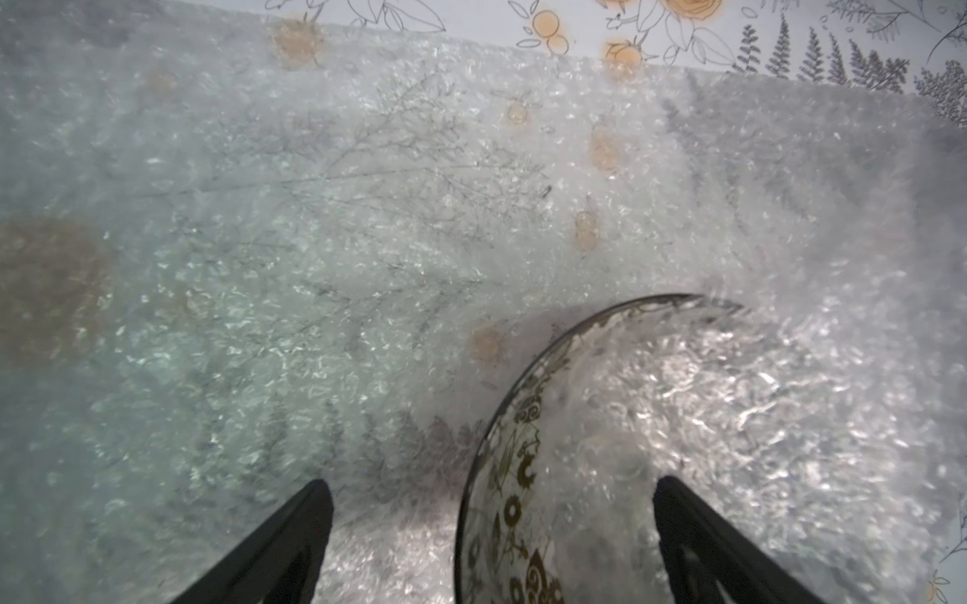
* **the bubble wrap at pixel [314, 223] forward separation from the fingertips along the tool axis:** 6cm
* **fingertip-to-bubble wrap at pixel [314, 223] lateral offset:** 7cm to the left
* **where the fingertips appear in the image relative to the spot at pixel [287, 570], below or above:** above
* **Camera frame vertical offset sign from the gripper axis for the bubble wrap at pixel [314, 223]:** up
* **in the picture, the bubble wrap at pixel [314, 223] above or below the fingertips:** above
